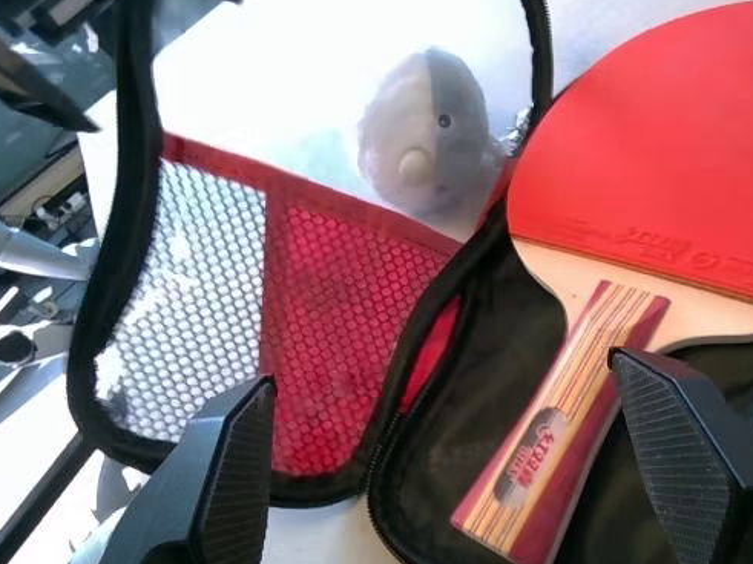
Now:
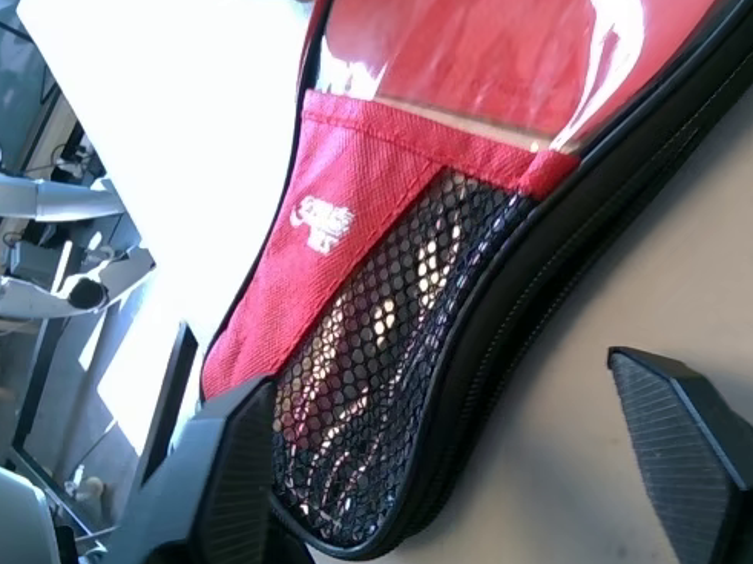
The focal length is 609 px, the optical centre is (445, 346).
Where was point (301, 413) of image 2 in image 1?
out of view
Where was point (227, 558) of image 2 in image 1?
on the gripper
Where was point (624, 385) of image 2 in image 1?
on the gripper
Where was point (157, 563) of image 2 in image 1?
on the gripper
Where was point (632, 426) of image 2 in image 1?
on the gripper
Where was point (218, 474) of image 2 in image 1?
on the gripper
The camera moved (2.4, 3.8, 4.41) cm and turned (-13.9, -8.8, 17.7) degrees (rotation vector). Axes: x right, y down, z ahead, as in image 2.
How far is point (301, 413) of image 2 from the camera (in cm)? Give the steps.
Same point in image 1: out of view, so can't triangulate
Estimated depth ≈ 19.1 cm
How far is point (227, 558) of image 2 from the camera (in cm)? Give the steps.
Same point in image 1: it moves with the camera, so can't triangulate
Estimated depth ≈ 8.7 cm
